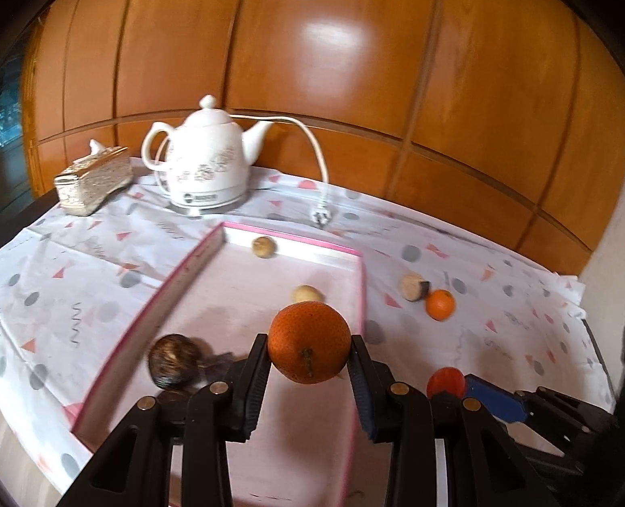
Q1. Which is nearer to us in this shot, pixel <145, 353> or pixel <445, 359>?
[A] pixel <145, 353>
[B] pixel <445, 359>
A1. A

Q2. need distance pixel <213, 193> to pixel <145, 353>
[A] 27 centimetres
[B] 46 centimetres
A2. A

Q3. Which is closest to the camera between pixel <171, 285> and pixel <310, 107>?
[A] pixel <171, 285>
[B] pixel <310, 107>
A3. A

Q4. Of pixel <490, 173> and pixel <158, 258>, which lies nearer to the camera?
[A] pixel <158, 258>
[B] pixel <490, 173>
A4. A

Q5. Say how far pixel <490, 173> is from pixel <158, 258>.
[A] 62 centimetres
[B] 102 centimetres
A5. A

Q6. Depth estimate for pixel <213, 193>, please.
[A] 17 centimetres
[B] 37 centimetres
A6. B

